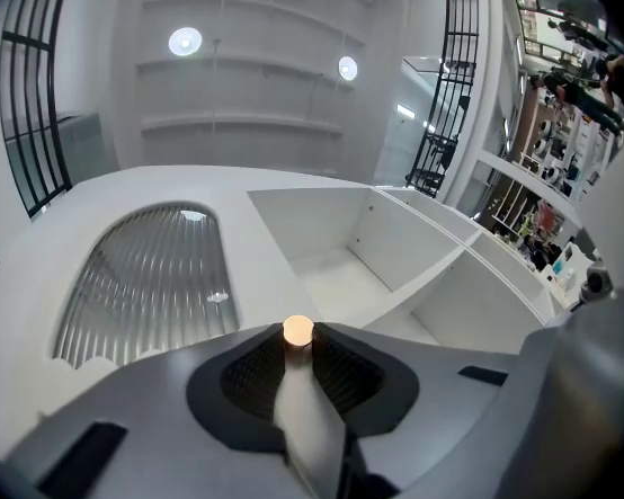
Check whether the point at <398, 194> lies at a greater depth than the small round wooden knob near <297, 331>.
Yes.
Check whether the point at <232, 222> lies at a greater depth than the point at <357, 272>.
No.
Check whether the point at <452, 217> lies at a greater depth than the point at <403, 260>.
Yes.
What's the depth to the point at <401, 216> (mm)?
442
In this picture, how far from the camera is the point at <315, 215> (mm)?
451
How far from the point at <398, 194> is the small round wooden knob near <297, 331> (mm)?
631
